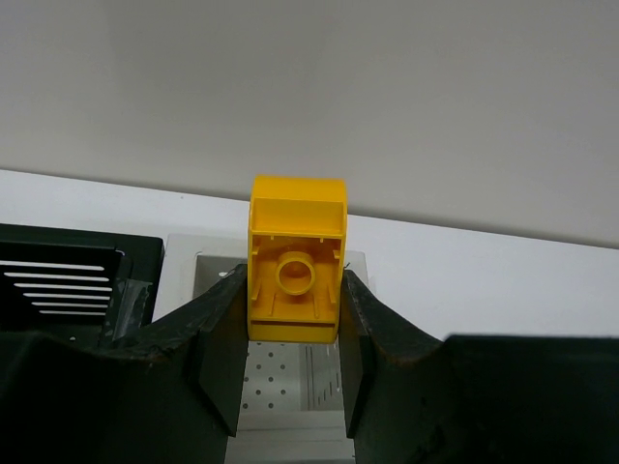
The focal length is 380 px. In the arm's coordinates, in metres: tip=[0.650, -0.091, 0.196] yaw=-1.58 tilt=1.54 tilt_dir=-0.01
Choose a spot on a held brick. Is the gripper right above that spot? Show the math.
Held brick: pixel (296, 271)
Where the gripper would land: (294, 277)
Offset right in the picture ≈ -0.002 m
Offset up in the picture ≈ -0.007 m
Picture right, in the arm's axes = (cos(yaw), sin(yaw)) = (cos(-1.58), sin(-1.58)) = (-0.009, -1.000)
Picture up, in the arm's axes = (-sin(yaw), cos(yaw)) = (1.000, -0.009)
Move = offset right × picture right + offset up × picture up = -0.002 × (-0.009, -1.000) + (-0.007) × (1.000, -0.009) = (-0.007, 0.002) m
Target = tip + move = (0.650, -0.091) + (-0.007, 0.002) = (0.643, -0.089) m
Distance to move = √((-0.007)² + 0.002²) = 0.007 m
Lined up (within 0.02 m)? 0.007 < 0.02, so yes
